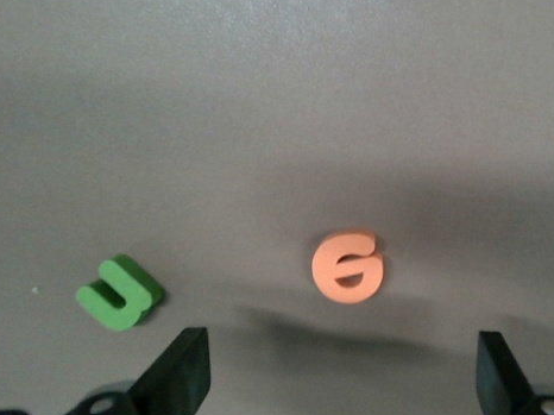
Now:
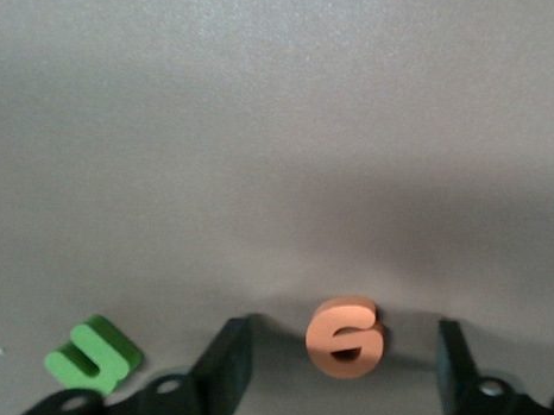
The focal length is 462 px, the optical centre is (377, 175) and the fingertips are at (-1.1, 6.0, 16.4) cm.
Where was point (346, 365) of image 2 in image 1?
[349, 290]
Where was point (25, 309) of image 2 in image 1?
[56, 250]
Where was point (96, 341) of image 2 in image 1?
[122, 276]
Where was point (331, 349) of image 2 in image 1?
[335, 275]
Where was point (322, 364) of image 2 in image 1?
[327, 289]
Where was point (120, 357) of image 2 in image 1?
[144, 290]
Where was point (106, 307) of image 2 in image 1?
[130, 245]
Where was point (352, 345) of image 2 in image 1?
[354, 271]
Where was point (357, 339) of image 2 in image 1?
[358, 266]
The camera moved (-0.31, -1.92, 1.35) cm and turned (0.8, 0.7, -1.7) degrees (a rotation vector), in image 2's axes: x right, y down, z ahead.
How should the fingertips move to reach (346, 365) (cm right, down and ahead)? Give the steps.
In image 1: (349, 290)
Lens distortion: small
Corrected for the turn = (349, 290) rotated by (-0.8, -0.7, 1.7) degrees = (340, 296)
Shift in y = 296 - 365 = -69 px
Pixels from centre = 296 - 175 = 121 px
Depth = (focal length * move down - pixels from centre * move ahead) / shift = (462 * (-1.92) - 121 * 1.35) / (-69) = (-887.04 - 163.35) / (-69) = -1050.39 / (-69) = 15.2 cm
Right of the camera = (x - centre x) * depth / focal length = (346 - 377) * 15.2 / 462 = -1.0 cm
Down from the camera = (y - centre y) * depth / focal length = (365 - 175) * 15.2 / 462 = 6.3 cm
Offset = (right, down, depth) - fingertips = (-1.0, 6.3, 15.2) - (-1.1, 6.0, 16.4) = (0.1, 0.3, -1.2) cm
Between the fingers? yes
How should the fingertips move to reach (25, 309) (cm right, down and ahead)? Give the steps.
In image 1: (56, 250)
Lens distortion: small
Corrected for the turn = (56, 250) rotated by (-0.8, -0.7, 1.7) degrees = (45, 248)
Shift in y = 248 - 309 = -61 px
Pixels from centre = 248 - 175 = 73 px
Depth = (focal length * move down - pixels from centre * move ahead) / shift = (462 * (-1.92) - 73 * 1.35) / (-61) = (-887.04 - 98.55) / (-61) = -985.59 / (-61) = 16.2 cm
Right of the camera ~ -12.5 cm
Down from the camera ~ 4.8 cm
Offset = (right, down, depth) - fingertips = (-12.5, 4.8, 16.2) - (-1.1, 6.0, 16.4) = (-11.4, -1.2, -0.2) cm
Between the fingers? no
